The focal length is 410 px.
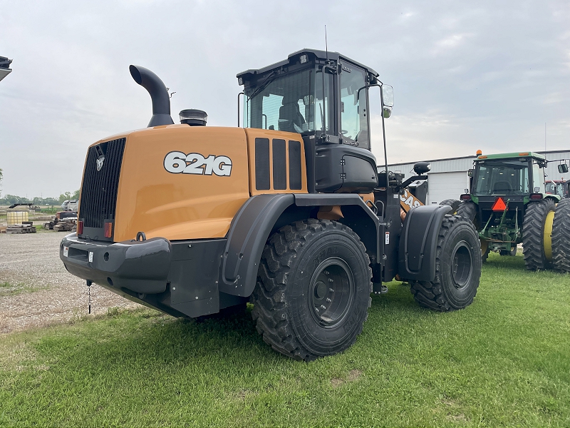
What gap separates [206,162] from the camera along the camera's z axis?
11.2ft

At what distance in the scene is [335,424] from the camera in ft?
8.65

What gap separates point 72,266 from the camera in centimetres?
348

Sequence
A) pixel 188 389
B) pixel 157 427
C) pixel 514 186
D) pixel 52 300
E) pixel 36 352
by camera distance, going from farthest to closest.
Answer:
pixel 514 186, pixel 52 300, pixel 36 352, pixel 188 389, pixel 157 427

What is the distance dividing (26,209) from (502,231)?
3274cm

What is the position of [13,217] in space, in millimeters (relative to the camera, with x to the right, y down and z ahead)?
(-14650, 211, 22250)

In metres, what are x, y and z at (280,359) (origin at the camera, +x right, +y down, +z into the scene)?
(-0.04, 1.27, 3.61)

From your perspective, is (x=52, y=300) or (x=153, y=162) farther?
(x=52, y=300)

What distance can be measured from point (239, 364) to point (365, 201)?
2.32m

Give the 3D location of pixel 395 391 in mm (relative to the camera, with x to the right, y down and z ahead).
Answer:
(799, 1291, 2998)

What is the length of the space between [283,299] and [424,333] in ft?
5.85

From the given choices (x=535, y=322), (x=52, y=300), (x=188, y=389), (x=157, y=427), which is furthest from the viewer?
(x=52, y=300)

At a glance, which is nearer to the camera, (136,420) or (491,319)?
(136,420)

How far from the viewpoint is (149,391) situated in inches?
119

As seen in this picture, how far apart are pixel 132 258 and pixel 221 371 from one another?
4.05 ft

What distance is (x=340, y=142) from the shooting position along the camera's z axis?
14.3 ft

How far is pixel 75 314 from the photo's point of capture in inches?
203

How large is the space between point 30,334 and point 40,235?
52.4ft

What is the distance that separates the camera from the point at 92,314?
5105mm

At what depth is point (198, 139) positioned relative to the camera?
3404 millimetres

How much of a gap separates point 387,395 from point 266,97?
3313 mm

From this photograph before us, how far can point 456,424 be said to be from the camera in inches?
103
